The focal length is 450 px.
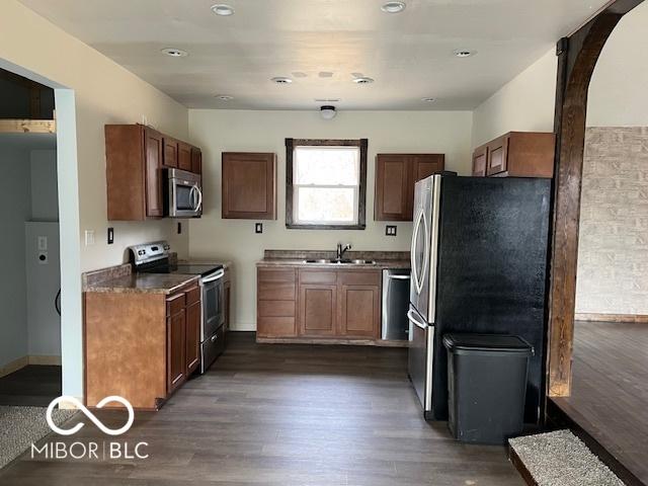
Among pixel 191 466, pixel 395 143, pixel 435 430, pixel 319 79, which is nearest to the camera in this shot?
pixel 191 466

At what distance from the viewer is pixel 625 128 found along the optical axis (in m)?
5.00

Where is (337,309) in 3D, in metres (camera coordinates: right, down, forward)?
(0.15, 0.71, 4.86)

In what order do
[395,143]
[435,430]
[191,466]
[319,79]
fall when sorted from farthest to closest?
[395,143]
[319,79]
[435,430]
[191,466]

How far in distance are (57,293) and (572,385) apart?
14.2ft

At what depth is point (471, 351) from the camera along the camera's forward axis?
9.20ft

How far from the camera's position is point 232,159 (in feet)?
16.6

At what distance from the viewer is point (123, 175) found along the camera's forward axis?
347cm

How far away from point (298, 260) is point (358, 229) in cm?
81

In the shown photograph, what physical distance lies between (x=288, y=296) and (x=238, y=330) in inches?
38.6

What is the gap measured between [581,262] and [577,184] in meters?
2.71

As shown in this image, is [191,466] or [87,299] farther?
[87,299]

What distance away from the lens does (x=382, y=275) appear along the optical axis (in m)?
4.78

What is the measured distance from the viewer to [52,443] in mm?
2754

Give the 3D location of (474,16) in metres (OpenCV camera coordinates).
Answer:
(0.86, -1.30, 2.59)

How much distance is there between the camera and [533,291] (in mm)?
3064

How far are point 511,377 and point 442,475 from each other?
2.45 feet

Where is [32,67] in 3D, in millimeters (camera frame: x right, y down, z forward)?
(-1691, -1021, 2619)

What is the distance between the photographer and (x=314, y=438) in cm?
287

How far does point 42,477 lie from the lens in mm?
2420

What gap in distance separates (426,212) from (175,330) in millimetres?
2043

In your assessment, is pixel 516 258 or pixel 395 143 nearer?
pixel 516 258

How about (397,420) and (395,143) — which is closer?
(397,420)
